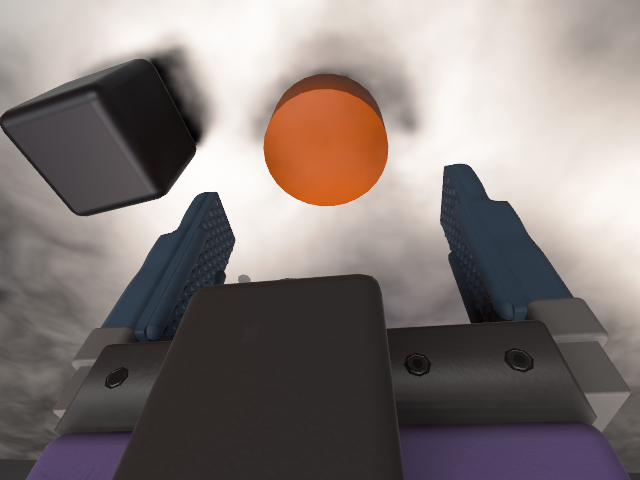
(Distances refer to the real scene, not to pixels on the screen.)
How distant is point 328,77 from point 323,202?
0.06 metres

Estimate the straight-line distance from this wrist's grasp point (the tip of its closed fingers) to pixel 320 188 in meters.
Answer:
0.01

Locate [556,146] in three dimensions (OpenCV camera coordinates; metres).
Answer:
(0.121, -0.048, 0.182)

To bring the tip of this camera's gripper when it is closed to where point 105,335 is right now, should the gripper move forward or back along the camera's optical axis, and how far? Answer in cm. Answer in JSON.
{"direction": "back", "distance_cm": 6.2}

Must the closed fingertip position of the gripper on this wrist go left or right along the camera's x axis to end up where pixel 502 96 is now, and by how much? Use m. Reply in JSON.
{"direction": "right", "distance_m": 0.082}

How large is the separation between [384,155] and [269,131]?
0.05 metres

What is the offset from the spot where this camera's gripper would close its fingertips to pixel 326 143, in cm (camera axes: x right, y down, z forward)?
(-0.2, -2.6, -0.7)

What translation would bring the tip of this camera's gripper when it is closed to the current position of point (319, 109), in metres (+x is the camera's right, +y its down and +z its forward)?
(-0.005, -0.038, -0.013)

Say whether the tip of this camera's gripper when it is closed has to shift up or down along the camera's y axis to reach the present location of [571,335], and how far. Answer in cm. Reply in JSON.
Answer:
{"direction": "down", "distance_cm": 3.5}

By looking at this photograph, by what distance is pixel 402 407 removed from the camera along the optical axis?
60 mm

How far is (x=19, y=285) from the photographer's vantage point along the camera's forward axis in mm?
267

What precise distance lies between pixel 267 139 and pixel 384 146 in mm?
51

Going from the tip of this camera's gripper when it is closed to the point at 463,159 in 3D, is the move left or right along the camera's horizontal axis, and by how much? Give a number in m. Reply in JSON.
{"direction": "right", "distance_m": 0.071}

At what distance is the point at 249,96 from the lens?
17.3cm

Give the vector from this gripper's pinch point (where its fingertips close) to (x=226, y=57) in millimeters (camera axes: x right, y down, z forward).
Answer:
(-47, -68, 5)

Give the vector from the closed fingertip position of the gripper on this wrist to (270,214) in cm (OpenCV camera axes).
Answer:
(-3.5, 0.0, 5.9)

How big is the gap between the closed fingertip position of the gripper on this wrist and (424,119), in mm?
68

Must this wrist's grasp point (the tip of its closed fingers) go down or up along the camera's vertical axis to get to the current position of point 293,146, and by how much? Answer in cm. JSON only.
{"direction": "up", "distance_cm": 2.5}

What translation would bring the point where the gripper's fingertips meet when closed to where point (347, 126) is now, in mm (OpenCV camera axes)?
(7, -31, -12)

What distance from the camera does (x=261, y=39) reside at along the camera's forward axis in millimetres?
158
